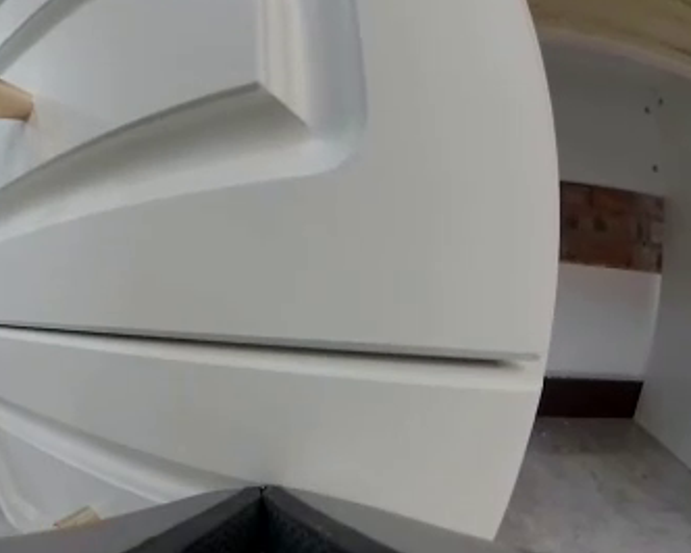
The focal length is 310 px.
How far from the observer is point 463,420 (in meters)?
0.09

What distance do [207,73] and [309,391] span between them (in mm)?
105

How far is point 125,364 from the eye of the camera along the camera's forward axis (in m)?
0.10

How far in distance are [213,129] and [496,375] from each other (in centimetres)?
11.2

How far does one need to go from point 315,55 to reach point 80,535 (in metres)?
0.14

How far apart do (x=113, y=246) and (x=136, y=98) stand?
53mm

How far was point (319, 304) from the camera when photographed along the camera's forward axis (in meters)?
0.10

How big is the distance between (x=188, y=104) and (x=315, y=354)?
0.09 m

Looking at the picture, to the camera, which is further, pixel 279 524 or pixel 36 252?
pixel 36 252

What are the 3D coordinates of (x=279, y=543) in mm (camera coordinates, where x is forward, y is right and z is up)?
(76, -17, -84)

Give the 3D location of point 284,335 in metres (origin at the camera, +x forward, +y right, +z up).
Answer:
(0.096, -0.019, -0.018)

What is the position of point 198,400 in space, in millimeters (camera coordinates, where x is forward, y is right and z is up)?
(96, -51, -43)

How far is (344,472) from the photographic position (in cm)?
9.4

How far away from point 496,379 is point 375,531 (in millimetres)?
56

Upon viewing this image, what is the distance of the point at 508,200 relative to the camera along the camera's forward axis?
75mm

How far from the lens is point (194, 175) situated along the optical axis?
0.289ft

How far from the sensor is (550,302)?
3.19 inches

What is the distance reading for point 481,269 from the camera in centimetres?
8.6

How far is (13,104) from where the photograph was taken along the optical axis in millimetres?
84
